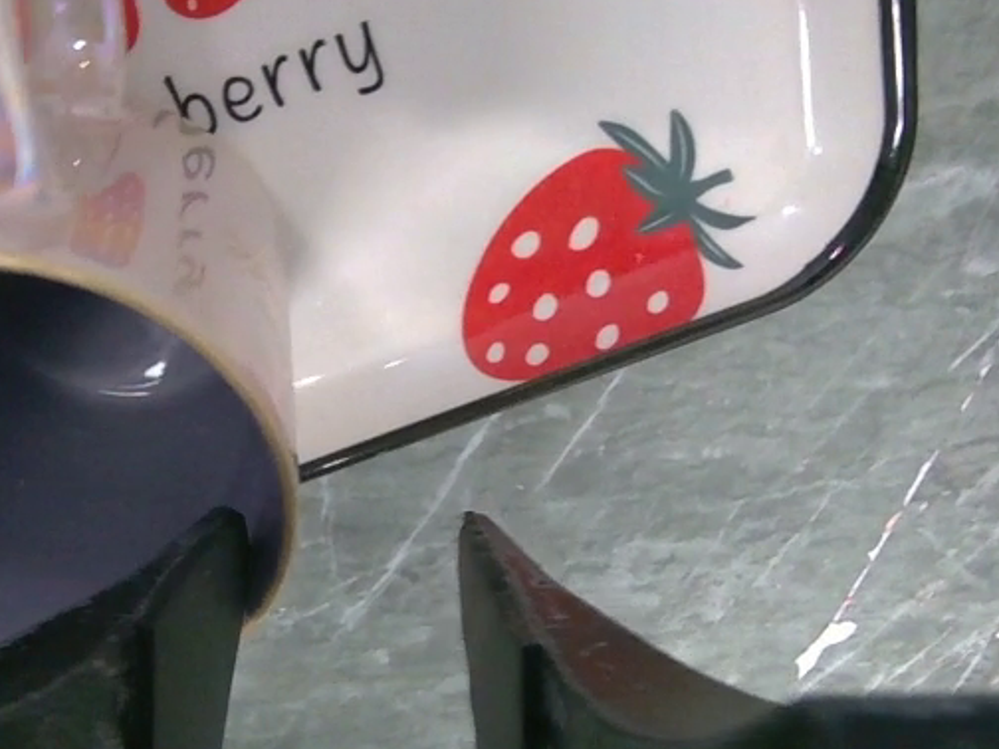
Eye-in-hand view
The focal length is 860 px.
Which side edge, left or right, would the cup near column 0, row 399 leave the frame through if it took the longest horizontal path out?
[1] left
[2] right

2

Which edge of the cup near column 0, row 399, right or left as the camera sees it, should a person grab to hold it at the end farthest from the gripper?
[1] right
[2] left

2

